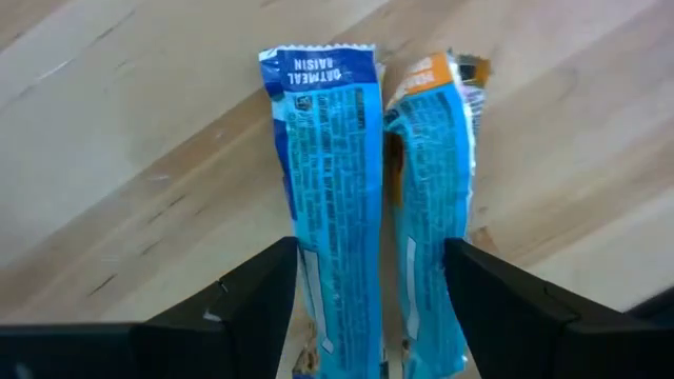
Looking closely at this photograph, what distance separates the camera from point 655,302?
0.566ft

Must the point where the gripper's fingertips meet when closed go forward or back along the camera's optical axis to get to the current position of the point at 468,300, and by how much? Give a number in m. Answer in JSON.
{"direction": "back", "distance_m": 0.021}

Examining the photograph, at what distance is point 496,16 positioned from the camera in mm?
100

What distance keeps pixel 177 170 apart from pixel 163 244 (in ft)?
0.096

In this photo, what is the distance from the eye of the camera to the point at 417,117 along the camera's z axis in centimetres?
9.0

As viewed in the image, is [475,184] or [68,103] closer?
[68,103]

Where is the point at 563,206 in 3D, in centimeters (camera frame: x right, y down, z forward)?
(9.0, 0.6, 13.6)

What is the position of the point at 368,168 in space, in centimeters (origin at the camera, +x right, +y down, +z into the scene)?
(0.8, -0.7, 9.3)

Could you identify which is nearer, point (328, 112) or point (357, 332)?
point (328, 112)

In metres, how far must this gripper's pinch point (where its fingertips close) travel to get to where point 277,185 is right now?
0.038

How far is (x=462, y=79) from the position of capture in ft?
0.293

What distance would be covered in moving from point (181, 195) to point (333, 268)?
55 millimetres

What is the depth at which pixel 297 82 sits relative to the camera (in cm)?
8.5

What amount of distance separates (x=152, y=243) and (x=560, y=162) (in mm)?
150

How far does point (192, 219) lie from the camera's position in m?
0.115

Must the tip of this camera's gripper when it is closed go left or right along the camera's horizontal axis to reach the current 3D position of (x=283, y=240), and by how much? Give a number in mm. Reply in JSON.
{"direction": "left", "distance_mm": 27}

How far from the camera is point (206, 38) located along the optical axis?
91 mm

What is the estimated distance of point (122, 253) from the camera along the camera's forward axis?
0.117 metres

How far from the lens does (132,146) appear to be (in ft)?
0.334

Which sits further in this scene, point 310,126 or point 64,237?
point 64,237

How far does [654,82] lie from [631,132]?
18mm

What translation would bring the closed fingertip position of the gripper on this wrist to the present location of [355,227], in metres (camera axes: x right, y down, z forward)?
(-0.006, -0.009, -0.009)

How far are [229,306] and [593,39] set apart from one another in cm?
13.1

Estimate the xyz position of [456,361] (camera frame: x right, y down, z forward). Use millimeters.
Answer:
(42, 61, 123)

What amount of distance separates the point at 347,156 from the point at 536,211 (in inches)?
3.52
